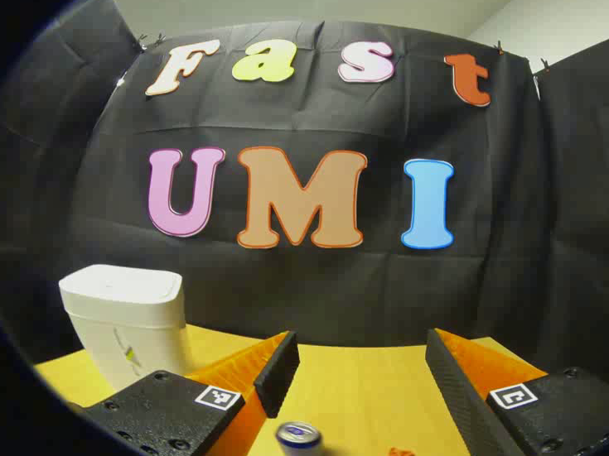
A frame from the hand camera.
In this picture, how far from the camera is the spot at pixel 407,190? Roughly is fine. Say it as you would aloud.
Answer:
Twenty-five inches.
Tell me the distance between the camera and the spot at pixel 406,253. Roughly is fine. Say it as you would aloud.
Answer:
Twenty-five inches.
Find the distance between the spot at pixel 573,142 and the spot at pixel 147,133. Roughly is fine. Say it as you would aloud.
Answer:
Fifty-five inches.
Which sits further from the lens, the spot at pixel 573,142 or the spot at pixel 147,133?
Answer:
The spot at pixel 147,133.
